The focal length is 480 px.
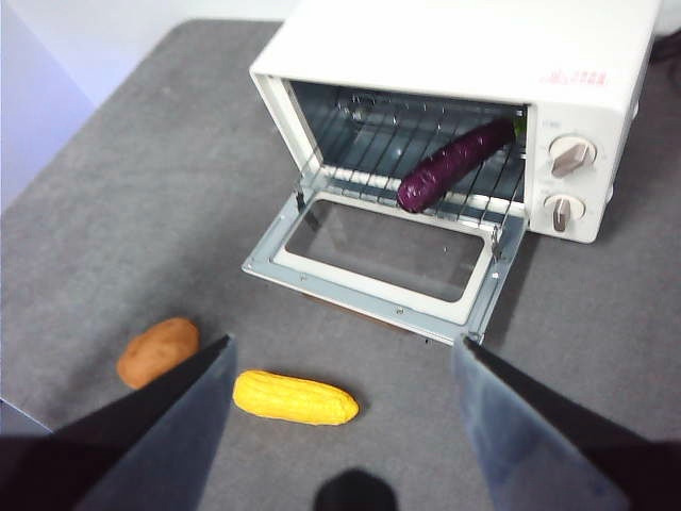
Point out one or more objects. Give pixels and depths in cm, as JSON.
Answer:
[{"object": "eggplant", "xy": [455, 164], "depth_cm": 47.2}]

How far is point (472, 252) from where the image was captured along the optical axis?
545 millimetres

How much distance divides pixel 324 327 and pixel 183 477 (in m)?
0.449

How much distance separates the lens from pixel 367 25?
48.5cm

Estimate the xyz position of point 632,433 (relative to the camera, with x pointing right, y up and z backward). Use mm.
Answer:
(49, -31, -83)

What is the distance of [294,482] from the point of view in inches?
18.24

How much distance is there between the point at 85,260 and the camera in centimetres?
70.3

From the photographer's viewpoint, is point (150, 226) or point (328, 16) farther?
point (150, 226)

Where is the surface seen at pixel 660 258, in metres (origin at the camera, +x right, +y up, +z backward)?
(0.313, -0.004, -0.486)

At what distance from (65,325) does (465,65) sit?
23.24 inches

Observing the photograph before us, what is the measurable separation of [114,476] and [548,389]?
81 millimetres

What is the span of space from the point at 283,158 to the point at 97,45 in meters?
0.851

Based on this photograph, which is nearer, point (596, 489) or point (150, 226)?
point (596, 489)

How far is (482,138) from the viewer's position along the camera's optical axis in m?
0.483

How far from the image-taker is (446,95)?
0.411m

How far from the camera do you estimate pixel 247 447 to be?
1.616ft

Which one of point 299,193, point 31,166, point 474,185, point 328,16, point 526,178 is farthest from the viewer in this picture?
point 31,166

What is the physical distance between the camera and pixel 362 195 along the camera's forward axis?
58.0 cm
